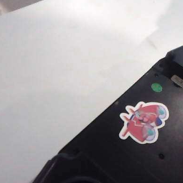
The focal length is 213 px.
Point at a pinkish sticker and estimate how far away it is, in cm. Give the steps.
Location: (142, 122)
Edge pixels: (124, 122), (165, 124)
Size in the image = sqrt((165 - 124)**2 + (124 - 122)**2) = 41 px
True size ~ 3.6 cm
Distance from the camera = focal length * true size / size in the image = 213 * 3.6 / 41 = 18.7 cm
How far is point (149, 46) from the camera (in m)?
0.269
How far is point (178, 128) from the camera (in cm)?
18.2
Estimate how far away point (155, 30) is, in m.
0.288
